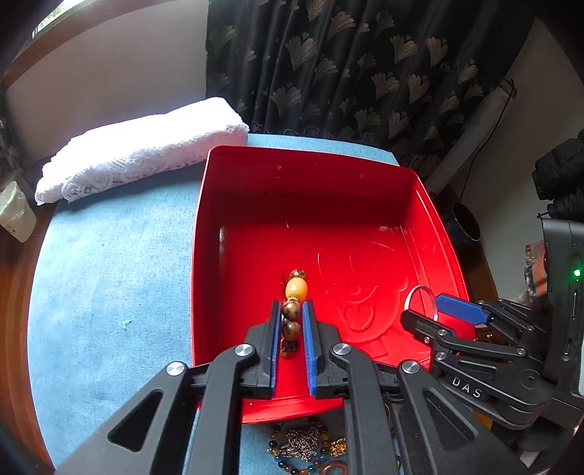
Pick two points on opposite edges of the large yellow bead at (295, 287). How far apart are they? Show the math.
Physical span ≈ 1.3 cm
Edge pixels: (286, 286), (307, 290)
Apparent span = √((307 - 286)² + (290 - 286)²) = 21 px
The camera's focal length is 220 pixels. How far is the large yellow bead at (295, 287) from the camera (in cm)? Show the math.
Depth = focal length · physical span / apparent span = 220 · 1.3 / 21 = 13.6 cm
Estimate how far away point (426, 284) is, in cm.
23.9
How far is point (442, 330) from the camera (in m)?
0.120
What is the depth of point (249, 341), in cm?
8.6
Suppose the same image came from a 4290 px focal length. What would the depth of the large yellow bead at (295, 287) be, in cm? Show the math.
Depth = focal length · physical span / apparent span = 4290 · 1.3 / 21 = 265.6 cm
